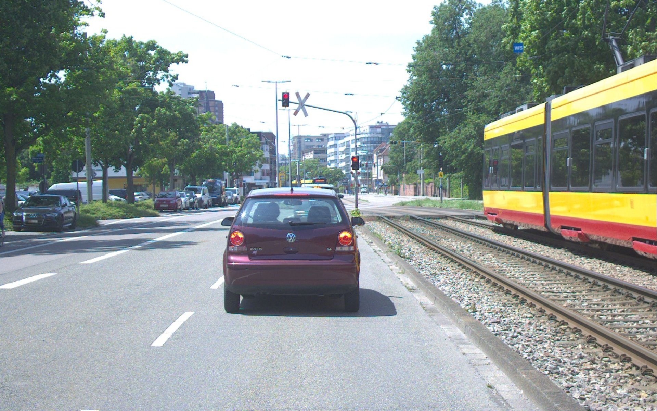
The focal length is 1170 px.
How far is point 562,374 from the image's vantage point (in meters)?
9.06

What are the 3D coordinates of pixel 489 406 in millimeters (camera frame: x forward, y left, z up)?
(8214, -1146, -1425)

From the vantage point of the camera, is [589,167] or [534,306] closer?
[534,306]

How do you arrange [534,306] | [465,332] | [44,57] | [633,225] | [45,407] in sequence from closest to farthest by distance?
[45,407]
[465,332]
[534,306]
[633,225]
[44,57]

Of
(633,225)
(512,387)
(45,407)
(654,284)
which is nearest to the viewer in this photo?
(45,407)

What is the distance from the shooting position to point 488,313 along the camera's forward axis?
13.2m

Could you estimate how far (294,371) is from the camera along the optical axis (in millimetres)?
9573

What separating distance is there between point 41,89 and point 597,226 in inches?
1242

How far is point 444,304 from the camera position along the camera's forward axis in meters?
14.9

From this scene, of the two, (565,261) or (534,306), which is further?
(565,261)

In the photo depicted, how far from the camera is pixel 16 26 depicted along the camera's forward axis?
42.7 metres

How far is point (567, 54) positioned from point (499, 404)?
43431 millimetres

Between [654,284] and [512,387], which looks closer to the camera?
[512,387]

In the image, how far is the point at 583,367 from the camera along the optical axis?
9.64 metres

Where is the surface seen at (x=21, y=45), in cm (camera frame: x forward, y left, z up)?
(4150, 1080, 549)

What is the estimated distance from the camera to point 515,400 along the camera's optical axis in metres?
8.45

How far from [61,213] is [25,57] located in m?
6.43

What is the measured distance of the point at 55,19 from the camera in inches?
1655

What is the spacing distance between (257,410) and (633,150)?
44.6 ft

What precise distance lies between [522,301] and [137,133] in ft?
192

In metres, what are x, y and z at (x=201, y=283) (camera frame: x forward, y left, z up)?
(17.97, 1.92, -1.25)

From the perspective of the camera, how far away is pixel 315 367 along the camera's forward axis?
392 inches

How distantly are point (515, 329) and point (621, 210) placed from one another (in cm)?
960
